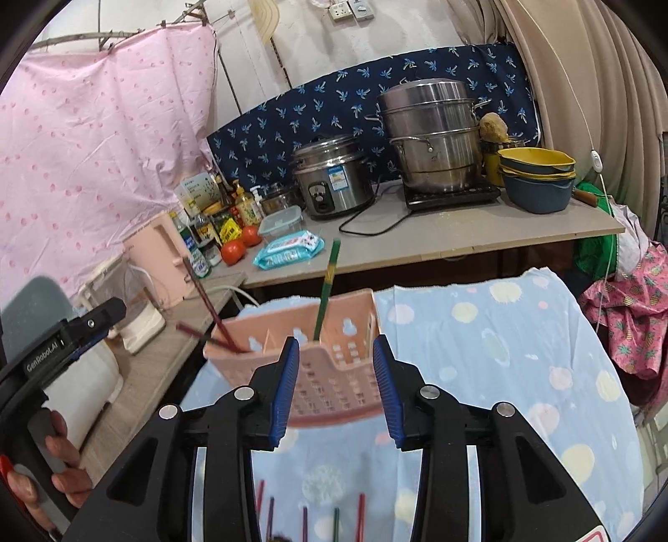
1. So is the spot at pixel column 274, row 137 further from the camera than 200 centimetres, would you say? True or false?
False.
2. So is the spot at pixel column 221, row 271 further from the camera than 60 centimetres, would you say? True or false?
True.
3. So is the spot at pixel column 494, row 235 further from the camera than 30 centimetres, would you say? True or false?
True.
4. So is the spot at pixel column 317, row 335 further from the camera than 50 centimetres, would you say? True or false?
False.
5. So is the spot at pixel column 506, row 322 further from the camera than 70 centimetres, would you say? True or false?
False.
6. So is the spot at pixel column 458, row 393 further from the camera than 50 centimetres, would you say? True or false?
False.
